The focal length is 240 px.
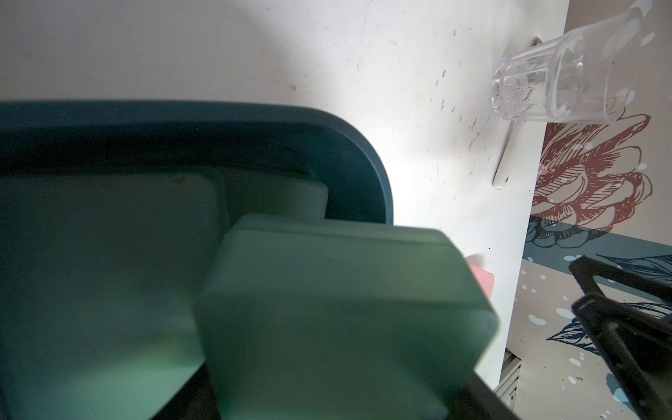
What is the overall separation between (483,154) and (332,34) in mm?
221

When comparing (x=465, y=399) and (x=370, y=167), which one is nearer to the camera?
(x=465, y=399)

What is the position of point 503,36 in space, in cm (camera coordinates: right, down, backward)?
(18.2, -16.8, -25.0)

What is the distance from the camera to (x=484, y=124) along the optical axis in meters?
0.263

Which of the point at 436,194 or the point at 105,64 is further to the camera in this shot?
the point at 436,194

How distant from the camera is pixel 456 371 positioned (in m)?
0.058

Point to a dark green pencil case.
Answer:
(341, 309)

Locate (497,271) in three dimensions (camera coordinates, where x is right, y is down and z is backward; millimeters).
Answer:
(255, 95, -361)

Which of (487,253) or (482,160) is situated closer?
(482,160)

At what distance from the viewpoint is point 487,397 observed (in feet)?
0.200

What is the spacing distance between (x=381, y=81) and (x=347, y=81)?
3.2cm

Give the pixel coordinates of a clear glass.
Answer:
(557, 72)

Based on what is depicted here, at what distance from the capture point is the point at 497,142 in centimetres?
28.6

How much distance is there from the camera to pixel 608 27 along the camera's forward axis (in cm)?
18.8

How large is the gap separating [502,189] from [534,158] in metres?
0.117

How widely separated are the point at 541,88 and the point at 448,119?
0.087 m

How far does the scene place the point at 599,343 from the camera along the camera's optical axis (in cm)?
13.4

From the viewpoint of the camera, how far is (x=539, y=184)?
0.442 m

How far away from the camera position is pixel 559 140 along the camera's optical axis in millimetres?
408
